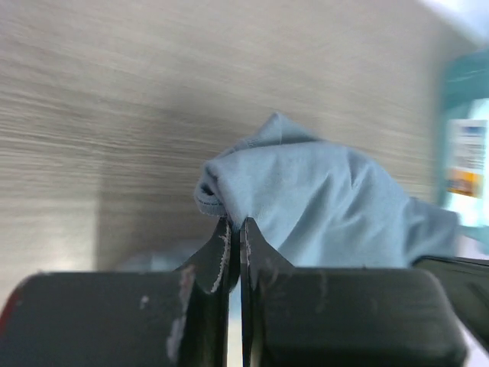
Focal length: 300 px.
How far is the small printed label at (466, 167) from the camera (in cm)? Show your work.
Actual span ~ 12.1 cm
Edges: (465, 194), (468, 119)
Span in the image = sqrt((468 - 465)**2 + (194 - 119)**2) = 75 px
Distance from the camera = focal length * actual span / span in the image = 300 * 12.1 / 75 = 48.4 cm
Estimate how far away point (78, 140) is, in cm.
21.8
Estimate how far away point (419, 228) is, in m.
0.22
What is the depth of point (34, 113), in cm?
20.2
